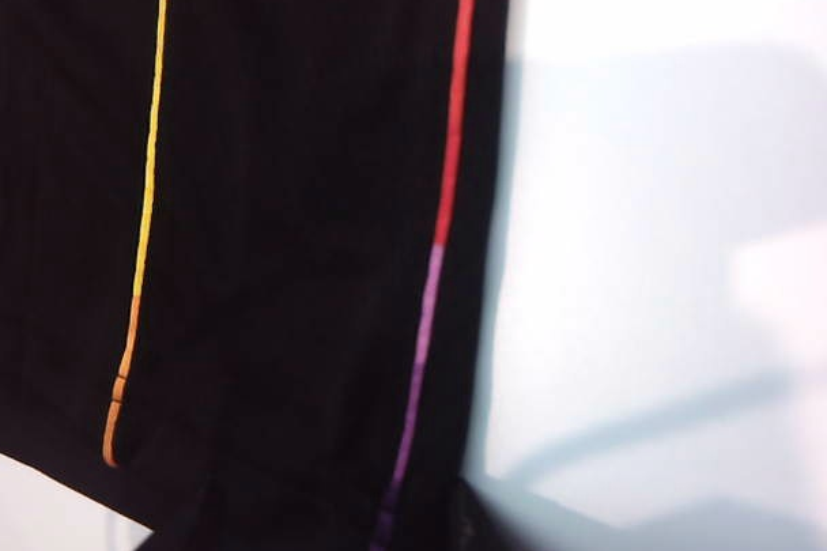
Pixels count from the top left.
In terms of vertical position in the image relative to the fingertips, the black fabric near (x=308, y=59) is further up.
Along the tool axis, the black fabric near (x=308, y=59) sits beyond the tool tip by 6 cm.
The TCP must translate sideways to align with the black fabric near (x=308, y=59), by 1 cm left.
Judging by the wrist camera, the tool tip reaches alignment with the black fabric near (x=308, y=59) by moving up.
